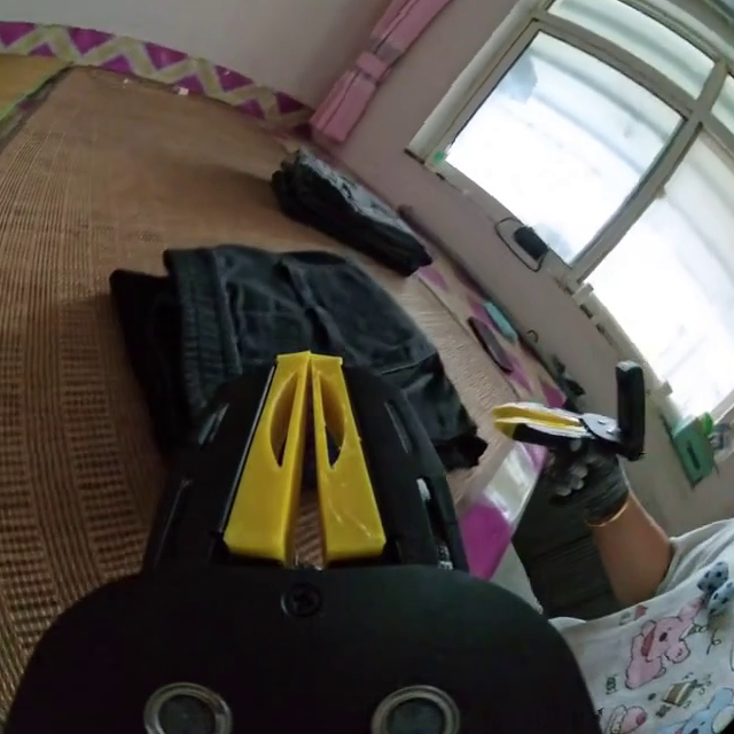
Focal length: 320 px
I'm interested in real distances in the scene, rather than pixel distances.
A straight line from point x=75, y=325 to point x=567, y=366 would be 182.4 centimetres long.
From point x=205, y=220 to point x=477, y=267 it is 152.4 centimetres.
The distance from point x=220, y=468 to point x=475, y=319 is 111.7 centimetres.
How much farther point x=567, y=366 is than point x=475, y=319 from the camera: 40.8 centimetres.
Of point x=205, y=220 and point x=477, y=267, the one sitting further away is point x=477, y=267.
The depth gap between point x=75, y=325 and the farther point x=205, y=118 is 76.3 centimetres.
